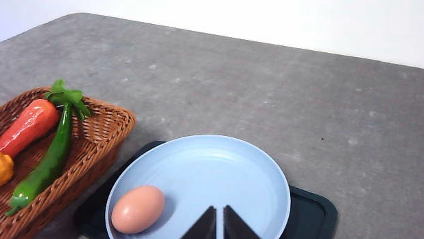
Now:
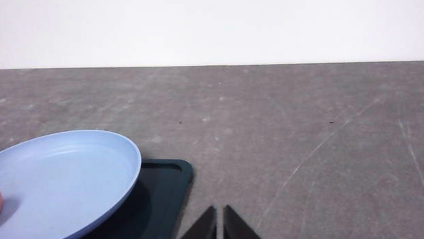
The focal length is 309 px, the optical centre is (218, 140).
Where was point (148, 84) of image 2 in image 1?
[289, 73]
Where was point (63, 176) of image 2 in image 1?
[211, 184]
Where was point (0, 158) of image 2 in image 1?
[160, 151]
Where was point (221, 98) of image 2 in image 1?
[371, 113]
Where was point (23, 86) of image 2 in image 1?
[170, 51]
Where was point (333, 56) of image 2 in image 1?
out of view
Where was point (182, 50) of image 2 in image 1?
[332, 35]
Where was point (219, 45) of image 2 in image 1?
[379, 38]
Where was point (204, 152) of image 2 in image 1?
[349, 190]
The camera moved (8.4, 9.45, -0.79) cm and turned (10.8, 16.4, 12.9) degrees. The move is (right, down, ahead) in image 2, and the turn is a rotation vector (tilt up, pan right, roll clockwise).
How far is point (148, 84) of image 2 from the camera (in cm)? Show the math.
Same point in image 1: (289, 73)
Lens distortion: small
Without the rotation = (289, 73) rotated by (-10.8, -16.4, -12.9) degrees = (190, 129)
Disparity in y = 129 - 84 = 45 px
Pixels from centre = 129 - 140 = -11 px
Depth = (focal length · move down - pixels from centre · move ahead) / disparity = (309 · 9.45 - (-11) · (-0.79)) / 45 = (2920.05 - 8.69) / 45 = 2911.36 / 45 = 64.7 cm
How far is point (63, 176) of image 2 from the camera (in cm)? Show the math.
Same point in image 1: (211, 184)
Lens distortion: small
Without the rotation = (211, 184) rotated by (-10.8, -16.4, -12.9) degrees = (136, 260)
Disparity in y = 260 - 176 = 84 px
Pixels from centre = 260 - 140 = 120 px
Depth = (focal length · move down - pixels from centre · move ahead) / disparity = (309 · 9.45 - 120 · (-0.79)) / 84 = (2920.05 - (-94.8)) / 84 = 3014.85 / 84 = 35.9 cm
